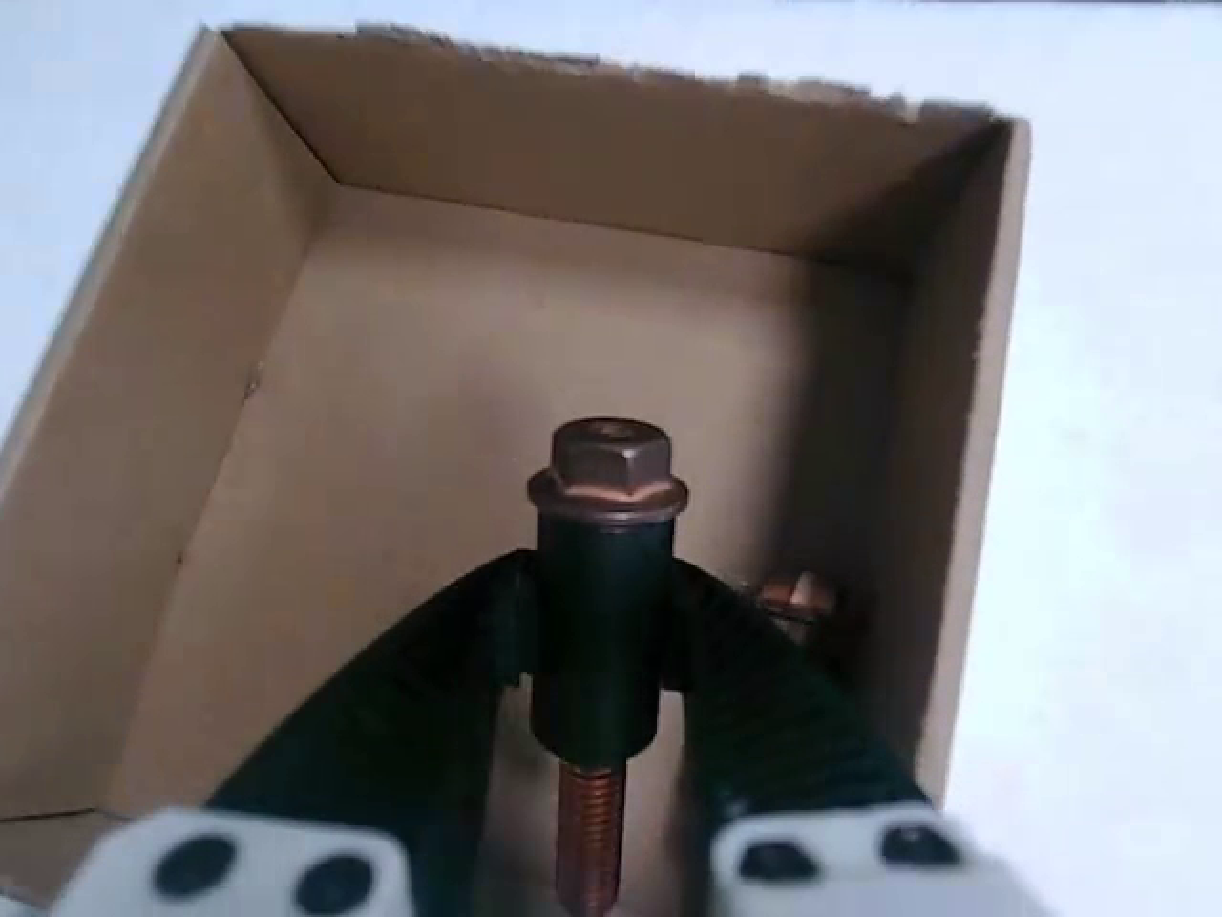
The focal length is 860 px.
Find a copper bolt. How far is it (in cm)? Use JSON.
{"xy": [592, 793], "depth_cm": 13.3}
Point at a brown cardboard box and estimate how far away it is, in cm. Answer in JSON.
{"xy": [392, 253], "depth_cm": 20.6}
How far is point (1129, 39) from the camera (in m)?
0.202
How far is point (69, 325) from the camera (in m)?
0.154
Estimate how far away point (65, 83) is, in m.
0.240
